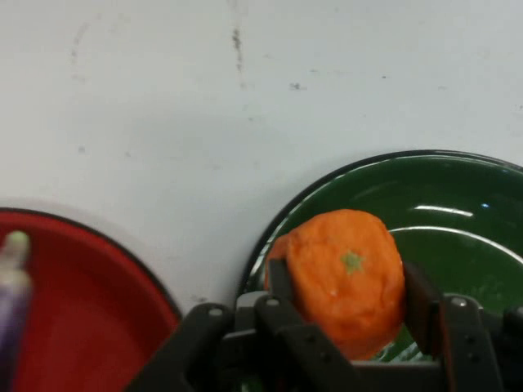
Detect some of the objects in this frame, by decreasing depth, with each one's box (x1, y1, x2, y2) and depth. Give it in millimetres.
1. green plate: [239, 150, 523, 361]; 285 mm
2. red plate: [0, 209, 179, 392]; 262 mm
3. purple eggplant: [0, 232, 32, 392]; 245 mm

